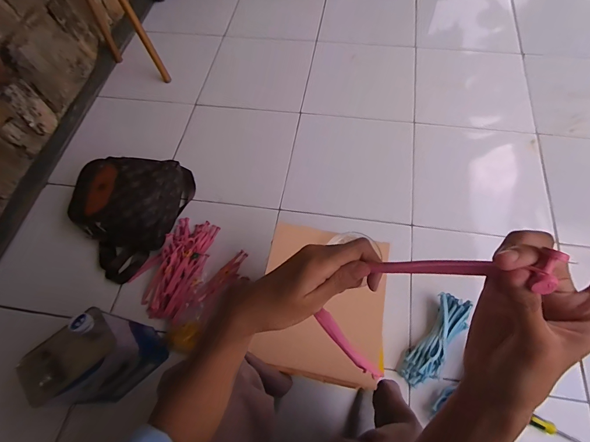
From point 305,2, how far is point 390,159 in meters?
0.82

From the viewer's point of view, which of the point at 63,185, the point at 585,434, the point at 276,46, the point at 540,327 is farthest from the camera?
the point at 276,46

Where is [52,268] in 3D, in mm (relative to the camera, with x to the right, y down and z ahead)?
(-731, 143, 1033)

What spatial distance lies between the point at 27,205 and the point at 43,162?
145 mm

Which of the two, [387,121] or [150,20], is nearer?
[387,121]

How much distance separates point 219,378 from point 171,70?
1228mm

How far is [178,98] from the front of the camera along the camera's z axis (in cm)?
119.8

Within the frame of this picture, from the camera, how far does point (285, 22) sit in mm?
1333

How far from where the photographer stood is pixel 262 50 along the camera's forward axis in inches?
51.12

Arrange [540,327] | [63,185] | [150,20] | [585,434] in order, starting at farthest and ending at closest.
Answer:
[150,20]
[63,185]
[585,434]
[540,327]

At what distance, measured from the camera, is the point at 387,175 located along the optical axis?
3.705ft

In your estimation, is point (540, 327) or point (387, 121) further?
point (387, 121)

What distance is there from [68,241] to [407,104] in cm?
118.1

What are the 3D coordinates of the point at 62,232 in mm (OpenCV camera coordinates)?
(-709, 34, 1046)

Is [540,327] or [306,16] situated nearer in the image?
[540,327]

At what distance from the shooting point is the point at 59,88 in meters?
1.10

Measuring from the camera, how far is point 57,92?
43.37 inches

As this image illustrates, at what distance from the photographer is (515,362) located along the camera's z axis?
0.640ft

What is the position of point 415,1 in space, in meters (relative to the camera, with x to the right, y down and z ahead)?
(0.509, -0.925, 1.373)

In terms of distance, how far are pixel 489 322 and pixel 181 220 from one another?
89.7 centimetres

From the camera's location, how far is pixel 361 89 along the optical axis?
3.862 ft

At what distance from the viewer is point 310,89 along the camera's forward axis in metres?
1.20

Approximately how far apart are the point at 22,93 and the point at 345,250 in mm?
1134
